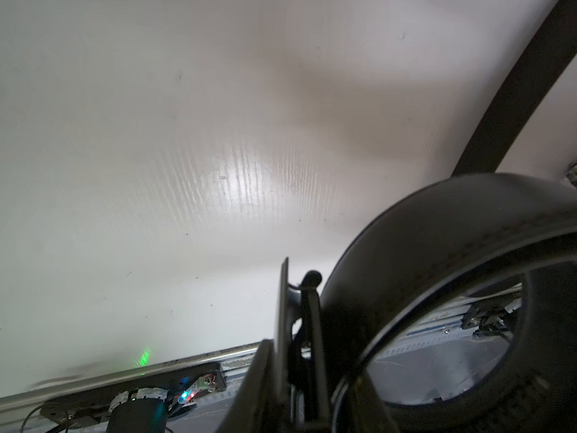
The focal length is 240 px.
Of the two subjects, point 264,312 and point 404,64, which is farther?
point 264,312

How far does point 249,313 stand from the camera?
0.290 metres

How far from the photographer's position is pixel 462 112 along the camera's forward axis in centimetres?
18.1

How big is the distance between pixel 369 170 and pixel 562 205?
145 mm

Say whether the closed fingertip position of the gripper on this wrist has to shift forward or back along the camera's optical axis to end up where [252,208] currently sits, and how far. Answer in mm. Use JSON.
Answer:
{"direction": "forward", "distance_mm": 108}

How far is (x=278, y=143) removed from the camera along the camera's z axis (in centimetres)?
17.5

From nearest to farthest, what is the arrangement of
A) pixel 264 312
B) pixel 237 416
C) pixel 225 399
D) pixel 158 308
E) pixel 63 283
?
pixel 237 416
pixel 63 283
pixel 158 308
pixel 264 312
pixel 225 399

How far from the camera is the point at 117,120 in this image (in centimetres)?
15.2

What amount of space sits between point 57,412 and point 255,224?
336 millimetres

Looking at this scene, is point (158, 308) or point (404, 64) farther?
point (158, 308)

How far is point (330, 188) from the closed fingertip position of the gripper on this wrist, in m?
0.134

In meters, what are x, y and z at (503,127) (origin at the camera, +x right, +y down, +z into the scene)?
(0.160, -0.062, 0.166)

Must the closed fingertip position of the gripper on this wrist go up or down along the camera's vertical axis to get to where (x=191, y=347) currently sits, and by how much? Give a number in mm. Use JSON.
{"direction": "down", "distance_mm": 102}

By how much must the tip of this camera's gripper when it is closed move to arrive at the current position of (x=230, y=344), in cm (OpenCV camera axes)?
(-8.2, 10.6, 22.8)

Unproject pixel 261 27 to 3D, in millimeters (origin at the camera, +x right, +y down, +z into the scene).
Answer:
(-14, -98, 135)

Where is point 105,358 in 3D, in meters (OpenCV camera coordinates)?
(-0.206, 0.151, 0.292)

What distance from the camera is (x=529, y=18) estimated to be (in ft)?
0.492

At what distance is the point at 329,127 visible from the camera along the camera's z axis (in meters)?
0.173

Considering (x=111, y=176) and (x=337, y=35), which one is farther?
(x=111, y=176)

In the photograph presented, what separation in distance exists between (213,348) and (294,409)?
0.960ft

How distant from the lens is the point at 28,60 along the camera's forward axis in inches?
5.17

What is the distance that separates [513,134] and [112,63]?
0.261 metres

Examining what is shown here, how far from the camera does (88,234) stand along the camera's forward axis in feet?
0.638

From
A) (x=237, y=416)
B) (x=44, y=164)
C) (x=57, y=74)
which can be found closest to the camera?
(x=237, y=416)

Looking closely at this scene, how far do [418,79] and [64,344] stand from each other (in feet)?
1.304

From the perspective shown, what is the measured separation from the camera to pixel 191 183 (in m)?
0.182

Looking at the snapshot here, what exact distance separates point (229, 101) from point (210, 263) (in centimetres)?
13.8
